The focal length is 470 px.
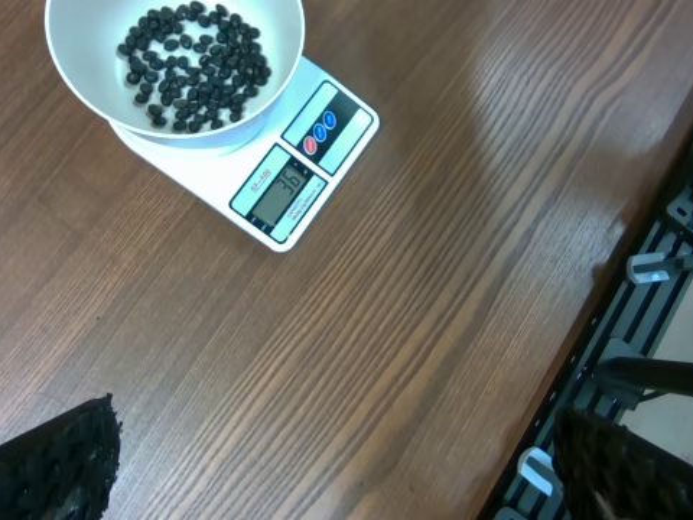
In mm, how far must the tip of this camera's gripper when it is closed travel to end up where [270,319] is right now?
301

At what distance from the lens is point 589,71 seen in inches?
18.28

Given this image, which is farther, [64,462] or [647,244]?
[647,244]

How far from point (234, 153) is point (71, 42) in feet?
0.428

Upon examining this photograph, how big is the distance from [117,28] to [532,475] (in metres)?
0.481

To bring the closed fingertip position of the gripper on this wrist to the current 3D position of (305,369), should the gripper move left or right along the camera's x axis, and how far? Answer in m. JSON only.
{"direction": "left", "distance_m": 0.033}

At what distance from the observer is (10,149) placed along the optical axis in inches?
14.90

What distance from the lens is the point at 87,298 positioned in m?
0.371

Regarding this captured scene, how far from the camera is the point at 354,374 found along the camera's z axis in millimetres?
393

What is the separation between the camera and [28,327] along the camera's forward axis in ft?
1.189

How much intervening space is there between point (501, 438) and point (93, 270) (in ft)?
1.211

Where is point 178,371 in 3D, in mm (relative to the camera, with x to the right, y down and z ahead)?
(-135, 90, 374)

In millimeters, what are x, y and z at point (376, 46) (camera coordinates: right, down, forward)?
(28, -199, 436)

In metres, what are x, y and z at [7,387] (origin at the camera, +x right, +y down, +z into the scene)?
(-0.259, 0.098, 0.355)

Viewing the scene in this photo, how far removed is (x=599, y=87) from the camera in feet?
1.521

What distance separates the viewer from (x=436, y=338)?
1.334ft

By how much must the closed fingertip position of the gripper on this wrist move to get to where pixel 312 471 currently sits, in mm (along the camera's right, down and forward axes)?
(-26, 137, 283)

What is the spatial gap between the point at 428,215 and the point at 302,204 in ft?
0.374

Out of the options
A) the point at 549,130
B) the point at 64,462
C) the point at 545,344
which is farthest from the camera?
the point at 549,130

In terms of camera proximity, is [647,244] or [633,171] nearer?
[647,244]

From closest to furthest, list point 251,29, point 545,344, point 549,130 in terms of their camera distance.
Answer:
point 251,29 < point 545,344 < point 549,130

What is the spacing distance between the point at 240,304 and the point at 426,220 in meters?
0.178

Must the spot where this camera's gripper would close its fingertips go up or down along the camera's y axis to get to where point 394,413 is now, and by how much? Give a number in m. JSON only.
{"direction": "down", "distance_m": 0.095}

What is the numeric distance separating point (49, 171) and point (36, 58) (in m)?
0.099

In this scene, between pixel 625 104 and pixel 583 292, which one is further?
pixel 625 104

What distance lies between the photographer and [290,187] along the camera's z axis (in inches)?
15.25

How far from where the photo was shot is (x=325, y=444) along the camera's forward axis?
0.382m
